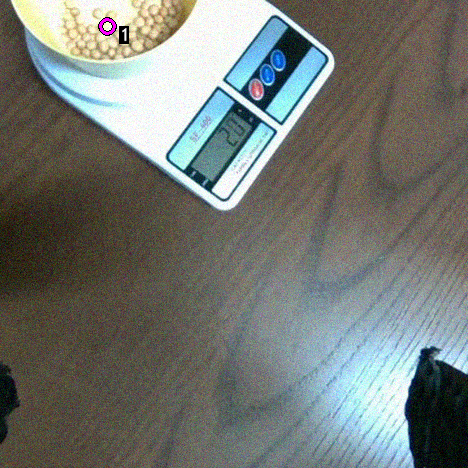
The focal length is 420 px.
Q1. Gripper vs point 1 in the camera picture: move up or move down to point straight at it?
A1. up

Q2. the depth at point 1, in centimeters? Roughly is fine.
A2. 28

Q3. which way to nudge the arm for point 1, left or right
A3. left

